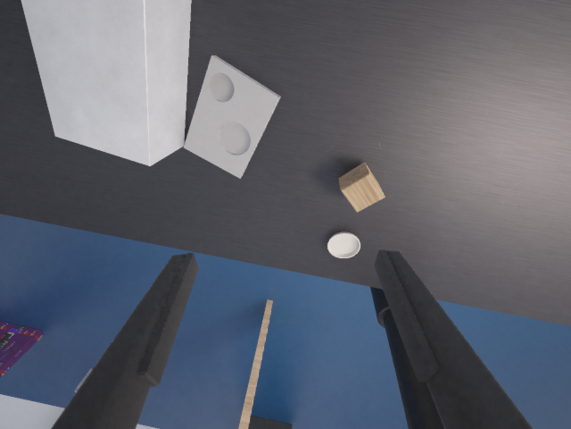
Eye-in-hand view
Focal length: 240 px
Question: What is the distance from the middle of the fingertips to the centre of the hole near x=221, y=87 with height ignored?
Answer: 121 mm

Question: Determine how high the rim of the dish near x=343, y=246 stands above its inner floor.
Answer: 8 mm

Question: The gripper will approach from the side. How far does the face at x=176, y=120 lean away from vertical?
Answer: 0°

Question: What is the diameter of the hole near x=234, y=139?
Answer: 47 mm

